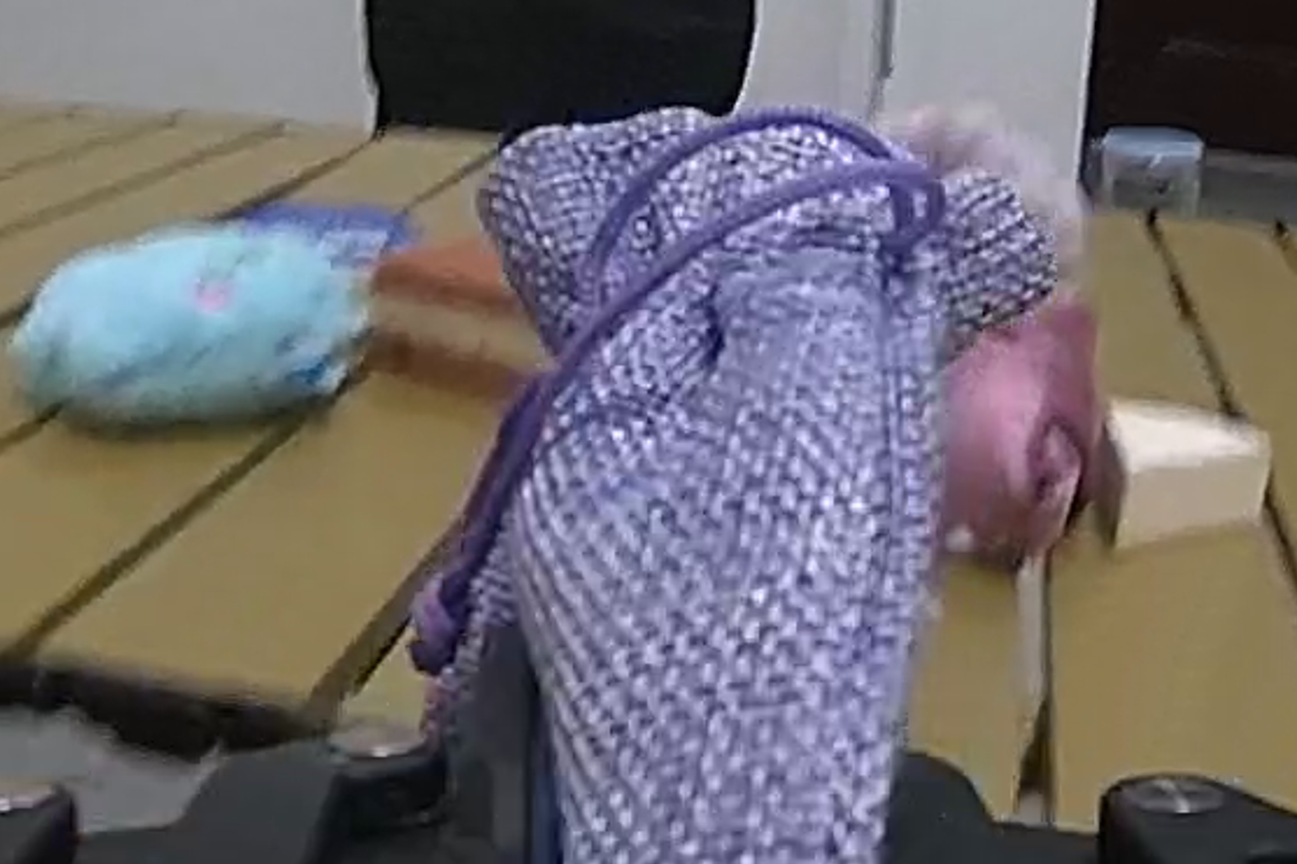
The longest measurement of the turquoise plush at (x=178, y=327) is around 8.7 cm.
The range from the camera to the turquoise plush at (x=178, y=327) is 40.1 cm.
